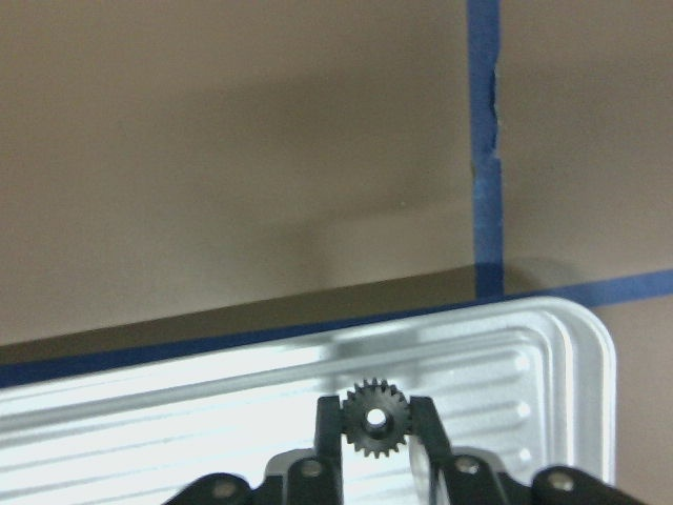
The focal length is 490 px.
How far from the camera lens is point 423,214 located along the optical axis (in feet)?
0.53

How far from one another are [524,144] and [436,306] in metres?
0.06

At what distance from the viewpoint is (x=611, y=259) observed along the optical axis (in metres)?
0.17

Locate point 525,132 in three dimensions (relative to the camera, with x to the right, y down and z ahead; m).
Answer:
(0.060, -0.039, 0.157)

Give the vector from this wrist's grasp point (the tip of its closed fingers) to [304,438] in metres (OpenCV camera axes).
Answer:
(-0.024, 0.008, 0.013)

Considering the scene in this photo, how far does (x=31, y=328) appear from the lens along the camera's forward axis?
159 mm

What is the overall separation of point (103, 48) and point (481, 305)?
5.67 inches

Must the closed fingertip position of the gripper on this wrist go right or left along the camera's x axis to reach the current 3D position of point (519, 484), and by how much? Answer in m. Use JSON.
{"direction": "right", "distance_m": 0.027}

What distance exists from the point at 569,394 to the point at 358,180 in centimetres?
10.9

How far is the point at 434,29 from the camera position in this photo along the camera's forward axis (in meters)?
0.15

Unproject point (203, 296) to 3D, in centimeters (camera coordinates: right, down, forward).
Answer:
(-4.5, 1.4, 16.1)

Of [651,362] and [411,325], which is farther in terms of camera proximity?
[651,362]

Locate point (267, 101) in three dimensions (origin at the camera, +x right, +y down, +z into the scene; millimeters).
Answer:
(-22, -46, 149)

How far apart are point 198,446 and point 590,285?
0.488ft

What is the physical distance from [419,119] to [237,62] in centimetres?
5.8

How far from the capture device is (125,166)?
0.492 ft

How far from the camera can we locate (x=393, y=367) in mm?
169

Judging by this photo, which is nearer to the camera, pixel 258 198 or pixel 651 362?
pixel 258 198

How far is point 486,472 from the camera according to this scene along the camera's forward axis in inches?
4.18

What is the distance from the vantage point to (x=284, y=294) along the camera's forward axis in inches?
6.43

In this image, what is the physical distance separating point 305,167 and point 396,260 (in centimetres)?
4.3

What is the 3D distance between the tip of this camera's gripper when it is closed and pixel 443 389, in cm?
3.0

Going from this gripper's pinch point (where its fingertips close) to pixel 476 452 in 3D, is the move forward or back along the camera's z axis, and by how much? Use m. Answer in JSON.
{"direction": "back", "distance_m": 0.046}

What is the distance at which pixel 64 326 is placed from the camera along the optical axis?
6.30 inches
